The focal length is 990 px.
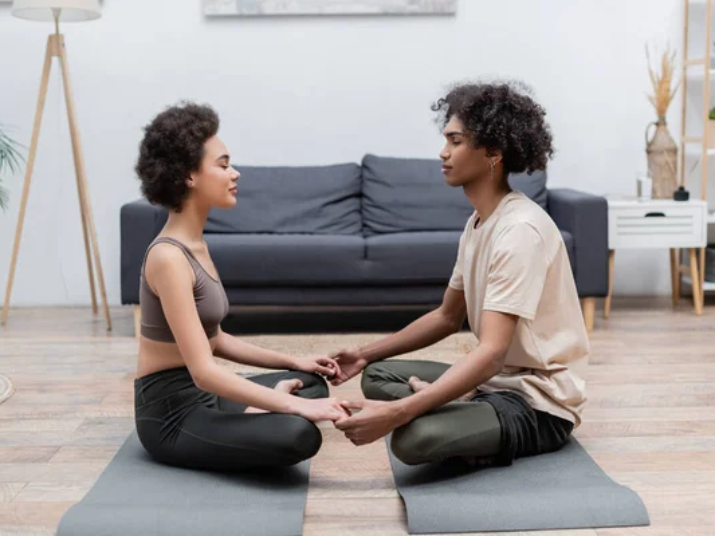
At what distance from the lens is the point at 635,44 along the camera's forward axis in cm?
507

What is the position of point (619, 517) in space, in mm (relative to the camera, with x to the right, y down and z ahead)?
(567, 542, 2141)

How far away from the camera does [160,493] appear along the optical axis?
2254 mm

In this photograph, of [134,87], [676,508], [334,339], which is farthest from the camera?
[134,87]

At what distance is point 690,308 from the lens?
4.85 metres

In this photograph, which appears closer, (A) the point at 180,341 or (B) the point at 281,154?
(A) the point at 180,341

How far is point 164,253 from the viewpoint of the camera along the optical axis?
231cm

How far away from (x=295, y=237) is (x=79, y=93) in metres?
1.51

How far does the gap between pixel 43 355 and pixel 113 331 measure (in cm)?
55

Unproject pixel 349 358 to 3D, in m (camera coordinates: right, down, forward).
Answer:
(-0.02, 0.25, 2.75)

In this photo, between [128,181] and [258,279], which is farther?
[128,181]

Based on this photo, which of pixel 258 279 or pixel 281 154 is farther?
pixel 281 154

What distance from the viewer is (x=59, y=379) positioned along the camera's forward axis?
354 cm

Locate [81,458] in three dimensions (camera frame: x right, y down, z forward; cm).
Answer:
(-74, 51, 263)

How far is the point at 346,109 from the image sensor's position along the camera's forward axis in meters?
5.09

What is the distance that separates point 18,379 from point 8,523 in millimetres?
1444

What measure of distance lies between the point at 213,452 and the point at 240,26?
3192mm

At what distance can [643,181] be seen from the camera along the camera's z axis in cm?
476

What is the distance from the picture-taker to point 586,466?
2434 millimetres

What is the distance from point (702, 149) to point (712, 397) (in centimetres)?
217

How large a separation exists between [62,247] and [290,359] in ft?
9.14

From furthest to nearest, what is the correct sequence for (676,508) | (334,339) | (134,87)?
(134,87) > (334,339) > (676,508)

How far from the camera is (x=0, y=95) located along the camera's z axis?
197 inches
